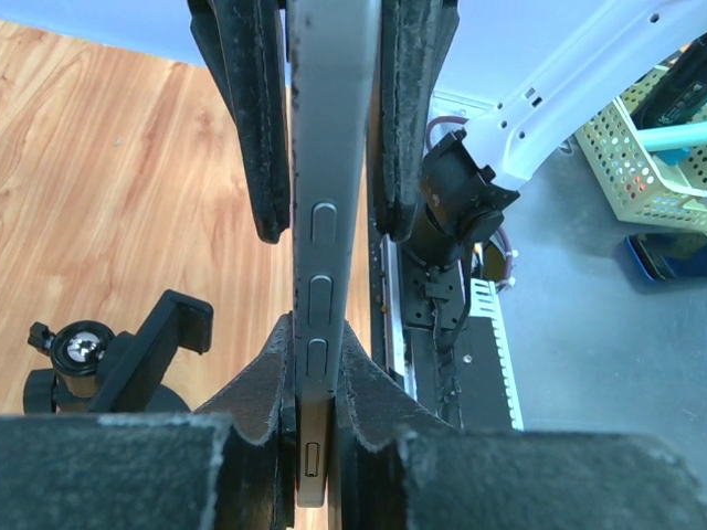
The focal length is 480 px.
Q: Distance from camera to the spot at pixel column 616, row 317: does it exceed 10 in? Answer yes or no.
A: Yes
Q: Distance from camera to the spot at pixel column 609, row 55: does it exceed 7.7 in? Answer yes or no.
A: Yes
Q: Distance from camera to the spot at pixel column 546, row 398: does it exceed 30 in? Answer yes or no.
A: No
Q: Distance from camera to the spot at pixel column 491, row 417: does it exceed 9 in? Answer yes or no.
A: Yes
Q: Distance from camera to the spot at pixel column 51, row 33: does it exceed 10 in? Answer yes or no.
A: Yes
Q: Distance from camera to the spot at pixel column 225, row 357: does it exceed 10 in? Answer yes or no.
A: Yes
